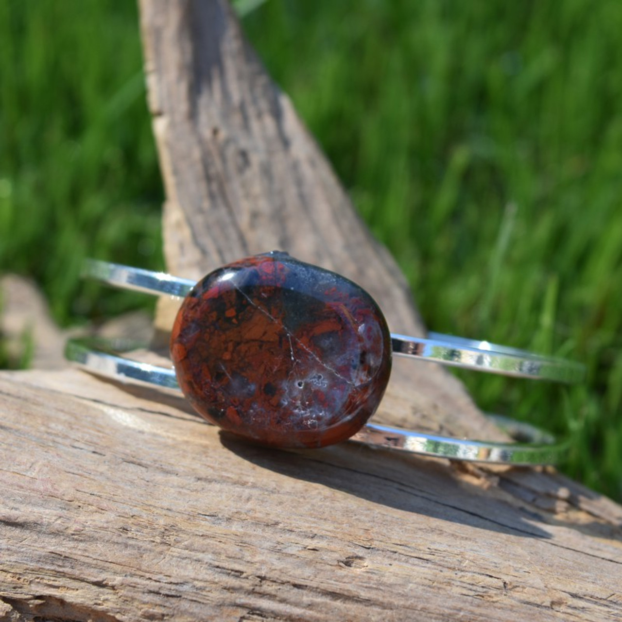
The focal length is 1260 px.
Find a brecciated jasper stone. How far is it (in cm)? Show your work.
Position in the image: (282, 352)
Edges: (176, 324), (387, 380)
Size in pixels = sqrt((387 - 176)^2 + (380 - 324)^2) = 218 px
Real size: about 2.5 cm
Depth = focal length * real size / size in pixels = 1260 * 2.5 / 218 = 14.4 cm
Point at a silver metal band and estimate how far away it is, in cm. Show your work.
Position in the image: (371, 433)
Edges: (65, 354), (558, 459)
Size in pixels = sqrt((558 - 65)^2 + (459 - 354)^2) = 504 px
Real size: about 6.4 cm
Depth = focal length * real size / size in pixels = 1260 * 6.4 / 504 = 16.0 cm
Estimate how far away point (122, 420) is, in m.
0.158
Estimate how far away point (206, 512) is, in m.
0.141
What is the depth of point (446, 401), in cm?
18.1
